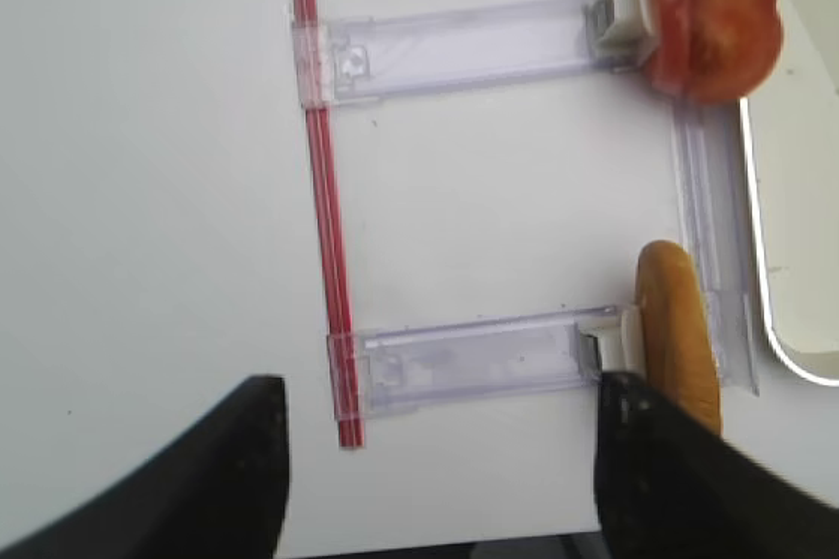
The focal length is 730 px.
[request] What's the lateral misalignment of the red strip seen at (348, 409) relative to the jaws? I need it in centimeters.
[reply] left: 4.0 centimeters
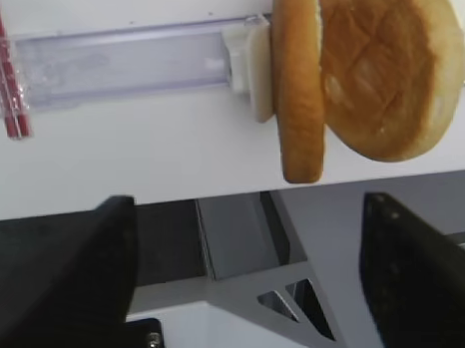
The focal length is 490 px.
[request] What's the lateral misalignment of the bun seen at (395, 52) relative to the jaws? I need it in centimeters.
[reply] right: 5.6 centimeters
